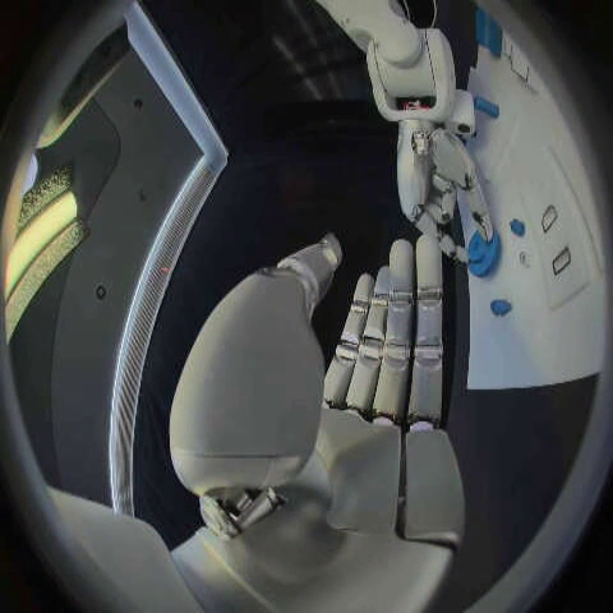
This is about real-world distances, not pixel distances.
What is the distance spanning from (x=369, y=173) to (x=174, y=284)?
56.79 inches

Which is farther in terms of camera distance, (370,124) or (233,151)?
(233,151)

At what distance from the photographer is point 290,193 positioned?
97.2cm

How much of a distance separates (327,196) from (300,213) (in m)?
0.171

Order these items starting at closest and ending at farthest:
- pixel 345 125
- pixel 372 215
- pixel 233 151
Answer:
pixel 372 215 → pixel 345 125 → pixel 233 151

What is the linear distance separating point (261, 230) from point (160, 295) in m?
0.866

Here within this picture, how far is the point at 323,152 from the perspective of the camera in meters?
1.023

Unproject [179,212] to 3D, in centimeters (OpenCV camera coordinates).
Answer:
(-107.5, -62.0, 111.3)

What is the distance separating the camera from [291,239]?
2.803ft

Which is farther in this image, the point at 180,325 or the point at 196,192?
the point at 196,192

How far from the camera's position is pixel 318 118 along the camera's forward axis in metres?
1.171

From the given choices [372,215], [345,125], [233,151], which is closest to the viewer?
[372,215]

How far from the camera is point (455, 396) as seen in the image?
241 mm

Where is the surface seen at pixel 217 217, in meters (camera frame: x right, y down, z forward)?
(-0.684, -0.530, 1.126)

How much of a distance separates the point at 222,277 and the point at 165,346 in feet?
1.856

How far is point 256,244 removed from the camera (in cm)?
91.4

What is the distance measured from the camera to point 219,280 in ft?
2.995

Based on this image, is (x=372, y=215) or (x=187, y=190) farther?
(x=187, y=190)

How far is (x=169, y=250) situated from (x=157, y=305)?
351mm

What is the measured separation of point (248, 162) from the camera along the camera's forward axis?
1.288m

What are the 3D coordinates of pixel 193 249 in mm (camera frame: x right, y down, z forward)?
(-863, -337, 1095)

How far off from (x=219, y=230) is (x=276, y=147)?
0.773 m

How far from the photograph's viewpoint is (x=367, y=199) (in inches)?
31.40
